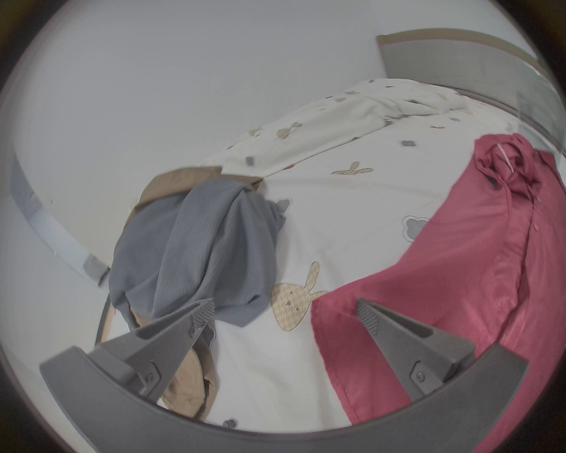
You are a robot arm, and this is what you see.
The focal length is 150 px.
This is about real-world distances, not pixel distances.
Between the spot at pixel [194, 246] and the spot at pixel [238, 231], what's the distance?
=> About 0.052 m
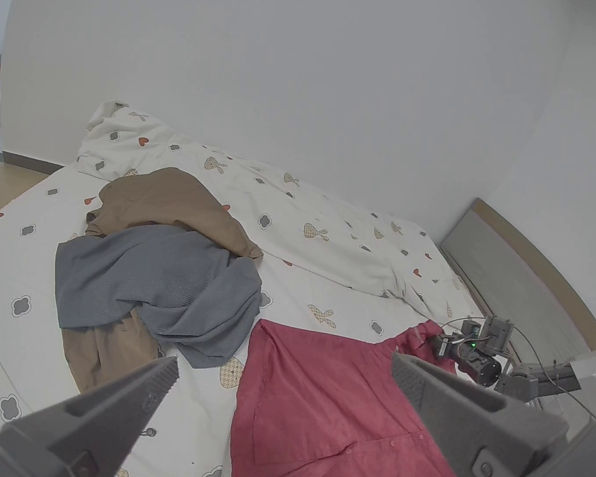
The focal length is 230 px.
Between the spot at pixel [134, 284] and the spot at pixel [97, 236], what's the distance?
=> About 0.152 m
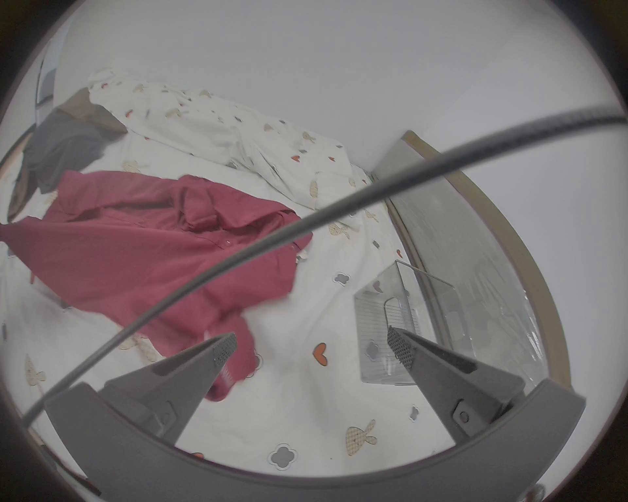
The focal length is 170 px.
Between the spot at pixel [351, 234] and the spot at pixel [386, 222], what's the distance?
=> About 0.325 m
